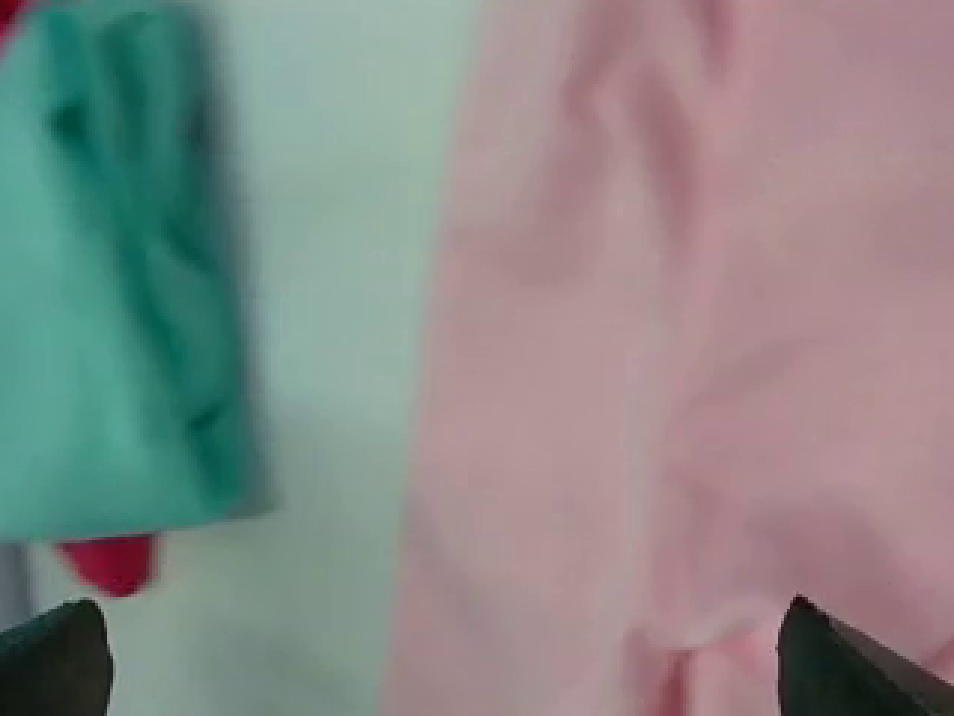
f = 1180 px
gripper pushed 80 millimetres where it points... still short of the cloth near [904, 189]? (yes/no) Yes.
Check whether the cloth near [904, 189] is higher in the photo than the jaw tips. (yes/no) Yes.
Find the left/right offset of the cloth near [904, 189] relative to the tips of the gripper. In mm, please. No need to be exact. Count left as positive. -89
